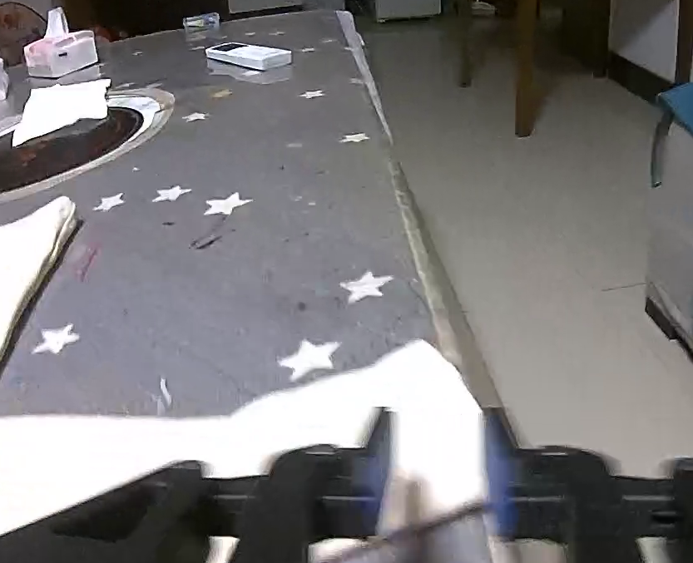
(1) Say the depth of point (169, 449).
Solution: I'd say 20.5 centimetres.
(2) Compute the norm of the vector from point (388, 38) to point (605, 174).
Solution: ~246.9 centimetres
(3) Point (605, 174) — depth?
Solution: Close to 194.0 centimetres.
